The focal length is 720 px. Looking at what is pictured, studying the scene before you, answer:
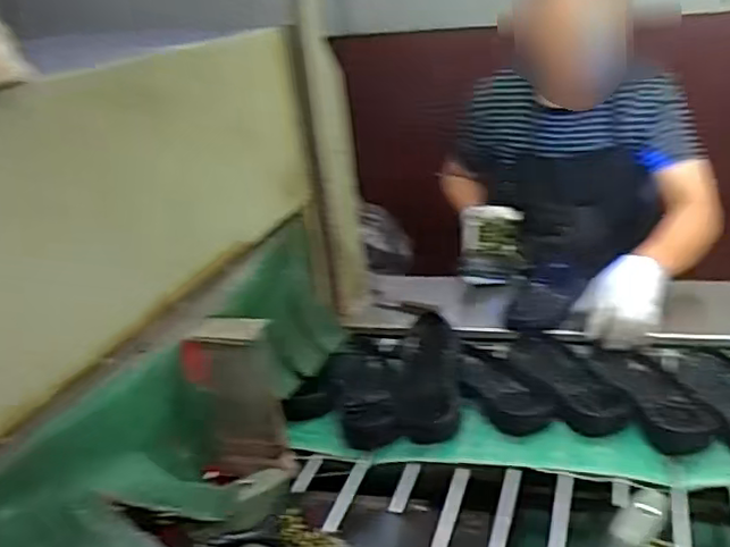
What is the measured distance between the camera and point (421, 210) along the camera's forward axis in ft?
5.487

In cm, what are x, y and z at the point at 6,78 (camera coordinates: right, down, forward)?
(-29.8, -15.7, 66.5)

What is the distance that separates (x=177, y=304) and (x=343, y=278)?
47.0 centimetres

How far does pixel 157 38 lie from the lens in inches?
44.36

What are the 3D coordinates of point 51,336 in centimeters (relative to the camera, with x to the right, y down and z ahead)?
(-29.6, 6.5, 71.1)

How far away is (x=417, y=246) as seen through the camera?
1685 mm

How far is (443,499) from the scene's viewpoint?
873mm

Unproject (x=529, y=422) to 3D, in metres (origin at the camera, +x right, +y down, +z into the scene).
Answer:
(0.236, 0.214, 0.983)

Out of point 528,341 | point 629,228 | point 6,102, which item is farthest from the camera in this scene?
point 629,228

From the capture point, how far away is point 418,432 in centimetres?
97.6

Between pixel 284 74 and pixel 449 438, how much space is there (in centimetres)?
60.4

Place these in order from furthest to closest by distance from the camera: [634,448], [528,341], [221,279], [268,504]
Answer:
1. [528,341]
2. [221,279]
3. [634,448]
4. [268,504]

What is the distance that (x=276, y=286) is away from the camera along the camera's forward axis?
1113mm

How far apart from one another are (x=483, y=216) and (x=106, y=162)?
2.642 ft

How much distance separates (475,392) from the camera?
41.06 inches

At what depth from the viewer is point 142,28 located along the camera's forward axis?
1.101 meters

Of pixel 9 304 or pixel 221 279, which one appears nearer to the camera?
pixel 9 304

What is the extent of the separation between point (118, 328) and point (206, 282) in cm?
19.0

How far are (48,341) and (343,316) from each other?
0.663 m

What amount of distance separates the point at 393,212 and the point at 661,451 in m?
0.899

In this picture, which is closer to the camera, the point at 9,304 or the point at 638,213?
the point at 9,304

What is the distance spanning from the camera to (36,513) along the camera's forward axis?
643 mm

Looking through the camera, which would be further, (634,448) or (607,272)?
(607,272)
